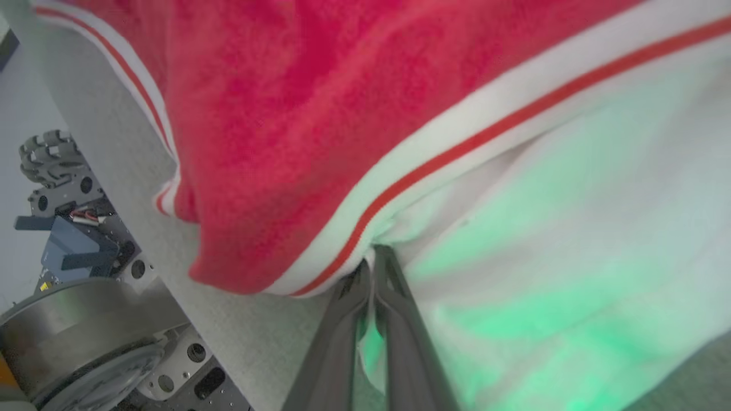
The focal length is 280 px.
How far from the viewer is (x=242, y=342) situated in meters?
0.117

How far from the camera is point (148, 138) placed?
12.6cm

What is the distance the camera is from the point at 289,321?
0.110m

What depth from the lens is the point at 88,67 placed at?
5.27 inches

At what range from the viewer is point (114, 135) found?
0.430 ft

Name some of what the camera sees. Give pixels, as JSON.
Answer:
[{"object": "white fabric", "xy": [570, 229]}]

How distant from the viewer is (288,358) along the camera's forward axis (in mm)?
112

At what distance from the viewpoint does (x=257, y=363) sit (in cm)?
11.6
